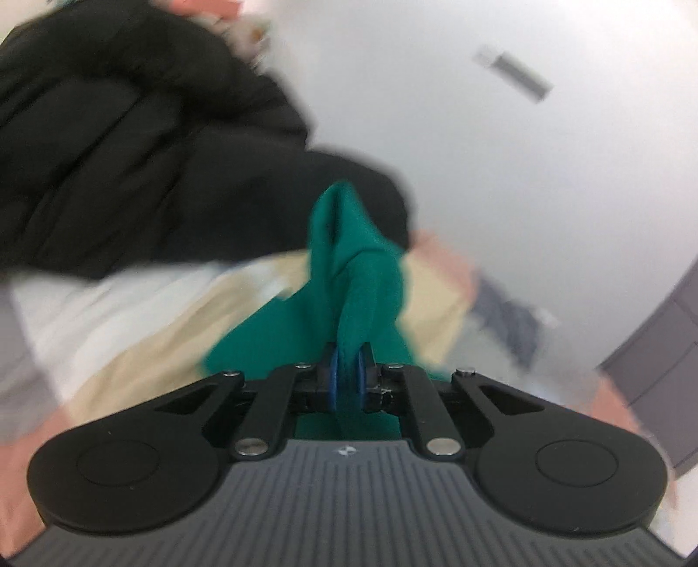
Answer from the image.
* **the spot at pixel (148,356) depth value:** 19.2 cm.
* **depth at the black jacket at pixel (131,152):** 20.9 cm.
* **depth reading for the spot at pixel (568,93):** 100.1 cm.
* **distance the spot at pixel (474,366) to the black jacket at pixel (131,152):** 43.8 cm.
